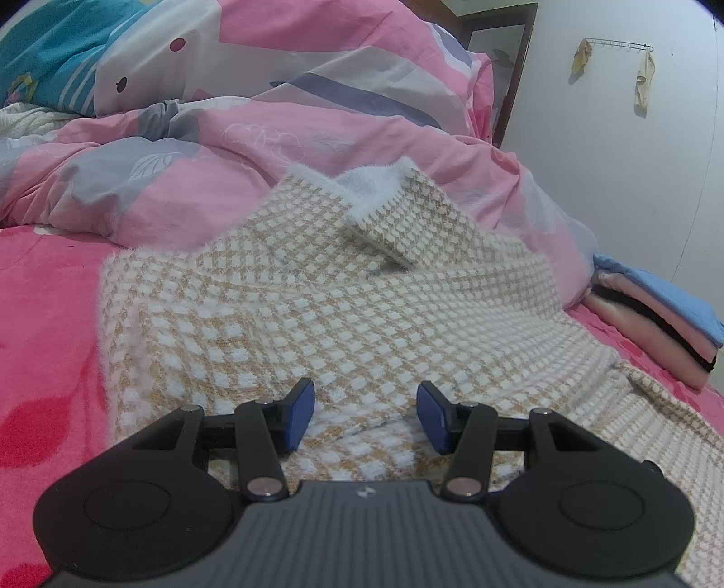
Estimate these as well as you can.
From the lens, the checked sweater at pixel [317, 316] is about 20.0 cm away.
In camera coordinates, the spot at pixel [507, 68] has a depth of 167.6 cm.
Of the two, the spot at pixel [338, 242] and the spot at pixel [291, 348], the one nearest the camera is the spot at pixel [291, 348].
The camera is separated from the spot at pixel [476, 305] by 27.9 cm.
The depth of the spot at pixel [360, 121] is 37.8 cm.
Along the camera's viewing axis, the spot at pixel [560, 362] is 22.9 cm out.
